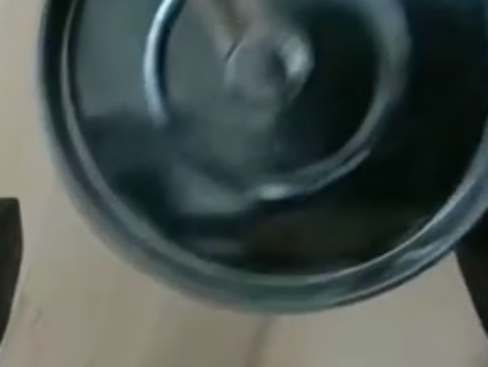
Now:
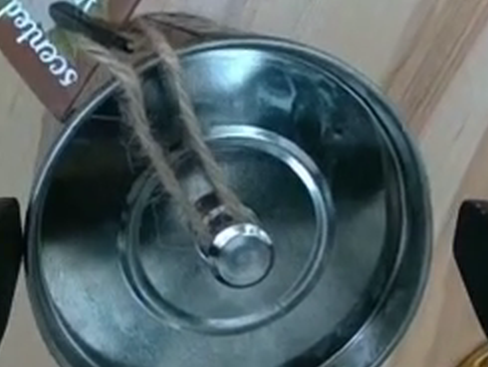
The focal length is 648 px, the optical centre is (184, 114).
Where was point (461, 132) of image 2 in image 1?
out of view
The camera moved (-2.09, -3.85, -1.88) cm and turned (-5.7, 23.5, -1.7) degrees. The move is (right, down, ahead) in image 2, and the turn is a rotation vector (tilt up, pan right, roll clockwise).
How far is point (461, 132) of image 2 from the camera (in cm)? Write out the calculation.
In image 1: out of view, so can't triangulate
Depth by eye ~ 21.6 cm
